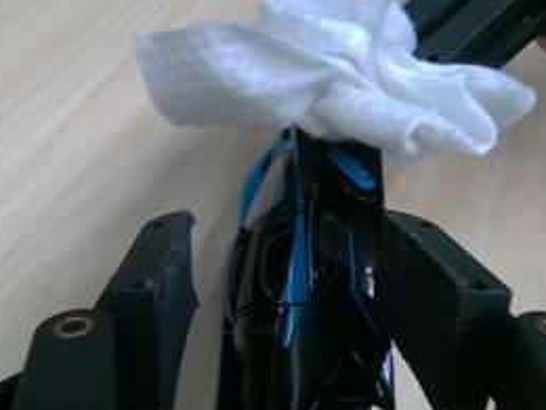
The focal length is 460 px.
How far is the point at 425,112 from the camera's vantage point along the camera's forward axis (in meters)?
0.10

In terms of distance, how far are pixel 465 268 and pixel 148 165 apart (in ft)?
0.46

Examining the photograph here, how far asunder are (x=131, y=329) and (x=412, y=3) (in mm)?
108

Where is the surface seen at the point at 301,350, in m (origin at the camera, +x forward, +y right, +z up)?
(0.090, 0.005, -0.029)

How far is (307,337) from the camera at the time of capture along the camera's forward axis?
0.298ft

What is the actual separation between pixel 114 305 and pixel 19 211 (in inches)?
4.86

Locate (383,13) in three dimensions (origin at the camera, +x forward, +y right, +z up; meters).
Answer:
(0.107, 0.025, 0.044)

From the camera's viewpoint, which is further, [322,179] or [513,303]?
[513,303]

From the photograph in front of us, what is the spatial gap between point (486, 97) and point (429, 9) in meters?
0.03

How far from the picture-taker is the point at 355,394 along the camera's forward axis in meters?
0.09

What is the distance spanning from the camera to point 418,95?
0.10 meters

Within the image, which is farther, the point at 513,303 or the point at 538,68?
the point at 538,68

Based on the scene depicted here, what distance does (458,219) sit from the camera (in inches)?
8.33

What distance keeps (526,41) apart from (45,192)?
0.16m

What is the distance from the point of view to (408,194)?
0.21 metres

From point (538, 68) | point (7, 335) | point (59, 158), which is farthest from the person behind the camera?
point (538, 68)

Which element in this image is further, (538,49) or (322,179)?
(538,49)

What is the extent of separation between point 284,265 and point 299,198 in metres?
0.02

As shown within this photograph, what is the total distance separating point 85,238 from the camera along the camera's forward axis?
6.45 inches

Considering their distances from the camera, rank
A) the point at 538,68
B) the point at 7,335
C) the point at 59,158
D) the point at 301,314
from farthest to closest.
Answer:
the point at 538,68, the point at 59,158, the point at 7,335, the point at 301,314

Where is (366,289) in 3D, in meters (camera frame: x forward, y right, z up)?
(0.097, 0.019, -0.018)

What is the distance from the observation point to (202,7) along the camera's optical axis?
233 millimetres

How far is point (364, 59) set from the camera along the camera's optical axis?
9.7 cm
